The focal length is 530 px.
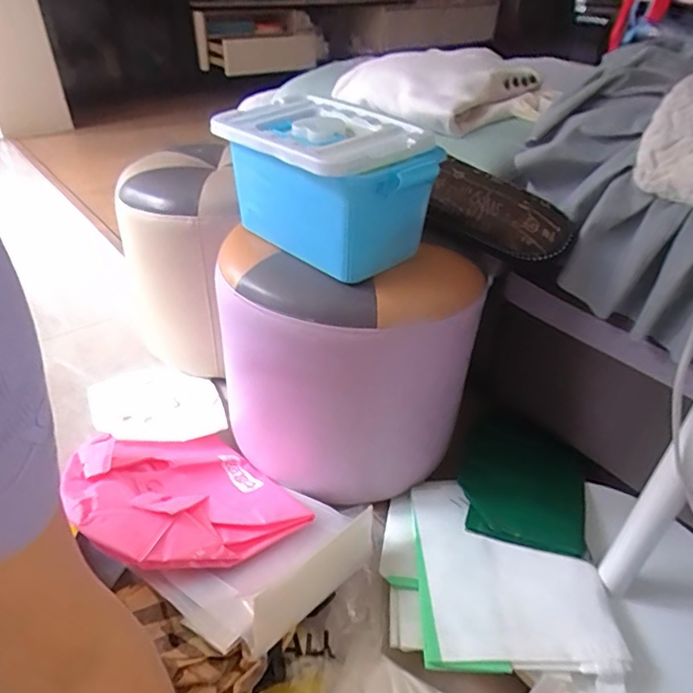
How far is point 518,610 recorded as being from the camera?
59.6 cm

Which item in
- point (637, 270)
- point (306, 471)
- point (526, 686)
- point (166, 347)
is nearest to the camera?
point (526, 686)

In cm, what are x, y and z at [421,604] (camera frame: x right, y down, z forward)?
(8.9, 30.4, 62.3)

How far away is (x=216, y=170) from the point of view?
0.969 metres

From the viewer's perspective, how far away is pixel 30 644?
25.1cm

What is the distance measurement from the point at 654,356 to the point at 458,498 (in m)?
0.317

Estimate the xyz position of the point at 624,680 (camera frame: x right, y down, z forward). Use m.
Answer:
(0.289, 0.347, 0.549)

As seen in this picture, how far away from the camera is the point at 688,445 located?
54.0 centimetres

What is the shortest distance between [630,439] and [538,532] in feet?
0.614

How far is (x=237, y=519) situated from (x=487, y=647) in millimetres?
321

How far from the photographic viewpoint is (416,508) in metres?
0.752

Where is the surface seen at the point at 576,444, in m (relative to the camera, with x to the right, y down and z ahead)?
(0.353, 0.150, 0.814)

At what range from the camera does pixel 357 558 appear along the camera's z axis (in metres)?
0.687

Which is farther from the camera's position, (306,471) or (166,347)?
(166,347)

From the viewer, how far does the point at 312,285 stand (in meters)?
0.640

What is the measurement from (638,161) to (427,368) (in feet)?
1.031

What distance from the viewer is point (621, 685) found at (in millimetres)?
545

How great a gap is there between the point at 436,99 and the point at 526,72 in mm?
175

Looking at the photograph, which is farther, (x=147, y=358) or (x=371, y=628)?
(x=147, y=358)

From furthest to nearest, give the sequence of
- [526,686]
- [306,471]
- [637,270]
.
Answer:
[306,471] → [637,270] → [526,686]

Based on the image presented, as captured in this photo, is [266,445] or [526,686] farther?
[266,445]

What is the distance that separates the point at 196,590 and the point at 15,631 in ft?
1.179

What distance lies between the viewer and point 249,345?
0.685 m
